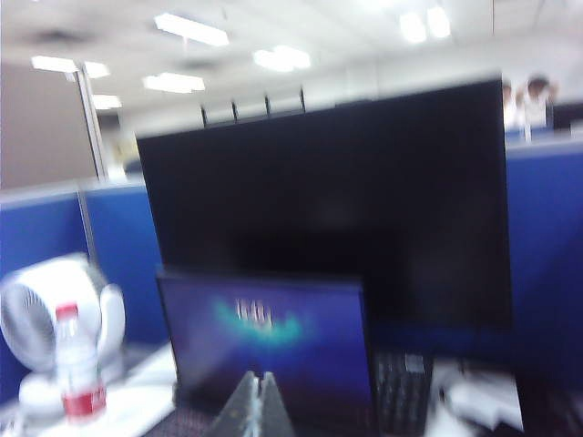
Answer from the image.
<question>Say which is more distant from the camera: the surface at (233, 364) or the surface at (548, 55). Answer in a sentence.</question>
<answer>The surface at (548, 55) is further away.</answer>
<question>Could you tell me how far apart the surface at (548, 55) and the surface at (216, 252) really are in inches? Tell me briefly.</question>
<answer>183 in or so.</answer>
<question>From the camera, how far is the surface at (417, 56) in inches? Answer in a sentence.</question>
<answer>It's 183 in away.</answer>
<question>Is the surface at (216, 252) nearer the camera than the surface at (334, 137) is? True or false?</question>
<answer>False</answer>
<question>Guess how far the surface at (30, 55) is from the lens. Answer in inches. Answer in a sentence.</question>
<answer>I'd estimate 187 in.</answer>
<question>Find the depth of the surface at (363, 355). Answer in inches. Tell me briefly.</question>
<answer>About 21 in.</answer>
